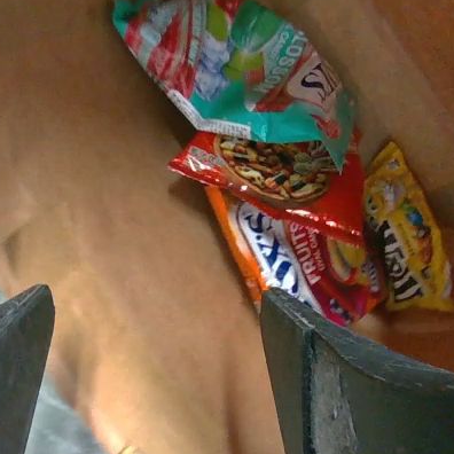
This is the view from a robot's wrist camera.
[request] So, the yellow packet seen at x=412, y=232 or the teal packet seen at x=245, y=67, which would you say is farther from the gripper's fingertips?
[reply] The yellow packet.
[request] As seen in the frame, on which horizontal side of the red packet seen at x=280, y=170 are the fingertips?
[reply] Left.
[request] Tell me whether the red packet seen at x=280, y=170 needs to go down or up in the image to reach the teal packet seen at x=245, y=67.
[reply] Up.
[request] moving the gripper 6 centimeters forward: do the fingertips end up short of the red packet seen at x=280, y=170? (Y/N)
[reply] Y.
